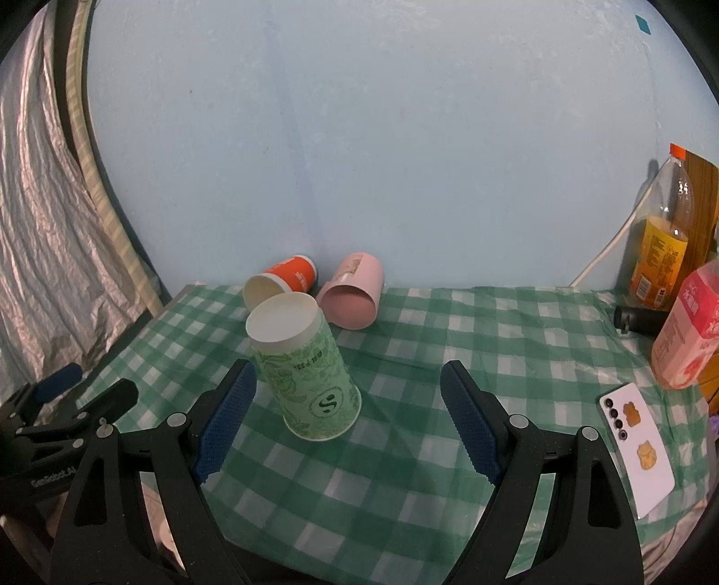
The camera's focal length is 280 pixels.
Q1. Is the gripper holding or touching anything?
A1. No, its jaws are open and it isn't holding anything.

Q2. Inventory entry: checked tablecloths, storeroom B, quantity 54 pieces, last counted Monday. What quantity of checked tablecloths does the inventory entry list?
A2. 54 pieces

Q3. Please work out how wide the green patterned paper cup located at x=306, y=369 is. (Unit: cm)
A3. 6.8

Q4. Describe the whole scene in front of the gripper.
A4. A table with a checked cloth stands against a pale blue wall, with a few cups on it, some upright and some tipped over. Bottles and a phone are on the right, and a shiny silvery sheet hangs on the left.

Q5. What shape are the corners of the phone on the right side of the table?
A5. Rounded

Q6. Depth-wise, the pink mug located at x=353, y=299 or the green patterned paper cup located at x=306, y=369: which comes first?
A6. green patterned paper cup

